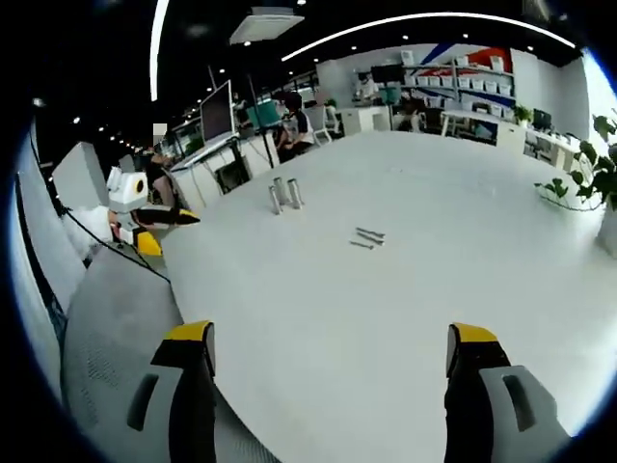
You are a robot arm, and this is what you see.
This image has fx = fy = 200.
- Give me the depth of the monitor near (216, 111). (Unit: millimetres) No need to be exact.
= 699
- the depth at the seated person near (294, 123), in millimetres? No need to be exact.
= 2267
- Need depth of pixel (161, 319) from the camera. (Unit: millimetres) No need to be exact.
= 237
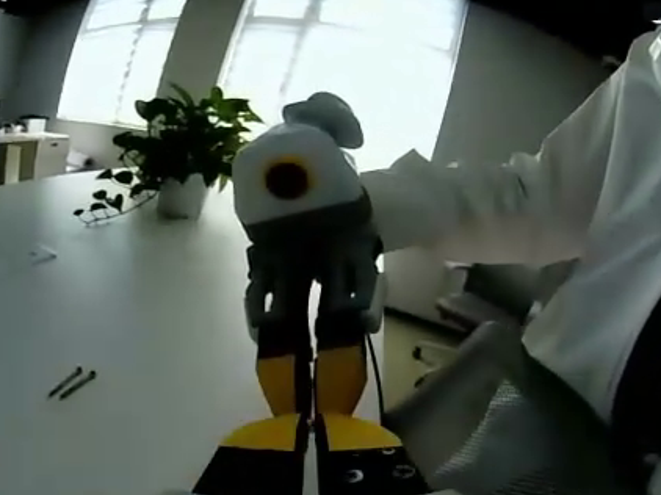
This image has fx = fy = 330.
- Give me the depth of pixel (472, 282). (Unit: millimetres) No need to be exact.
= 2032
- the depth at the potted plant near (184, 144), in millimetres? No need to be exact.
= 744
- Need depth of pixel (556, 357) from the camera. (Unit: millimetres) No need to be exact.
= 213
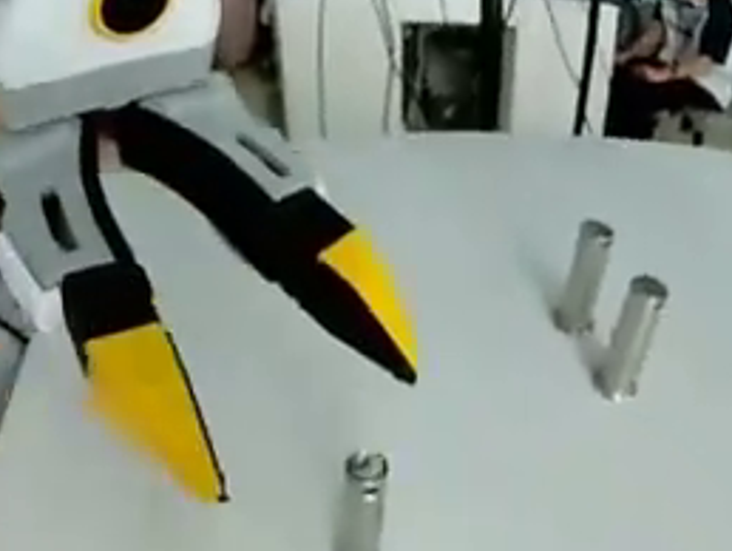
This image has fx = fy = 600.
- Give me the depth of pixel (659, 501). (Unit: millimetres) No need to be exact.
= 238
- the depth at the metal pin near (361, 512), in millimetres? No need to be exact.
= 179
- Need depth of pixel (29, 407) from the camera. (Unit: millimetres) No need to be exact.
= 275
